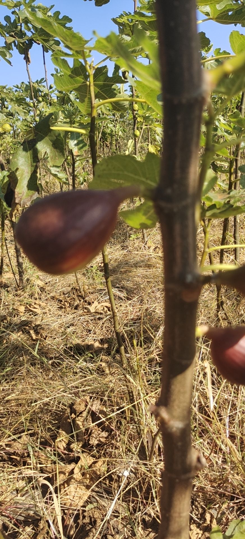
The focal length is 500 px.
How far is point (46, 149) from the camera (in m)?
1.043
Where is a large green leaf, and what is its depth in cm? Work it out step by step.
Location: (32, 158)
Edge pixels: (15, 201), (57, 115)
Size in pixels = √((57 − 15)² + (201 − 115)²) = 96 px
Real size ≈ 20.0 cm
Depth = focal length × real size ÷ size in pixels = 500 × 20.0 ÷ 96 = 104.2 cm
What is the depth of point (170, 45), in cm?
43.9
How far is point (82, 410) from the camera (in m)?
1.305
